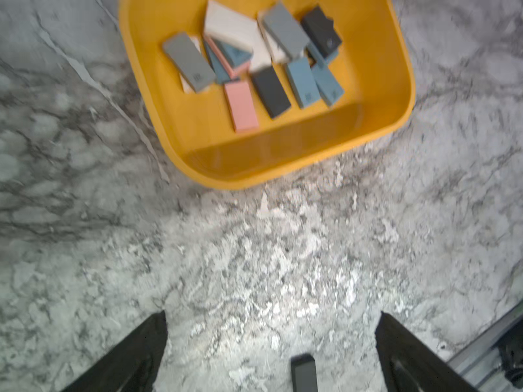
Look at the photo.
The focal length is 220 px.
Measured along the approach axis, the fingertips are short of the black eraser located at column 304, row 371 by 2.5 in.
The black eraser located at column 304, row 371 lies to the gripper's right.
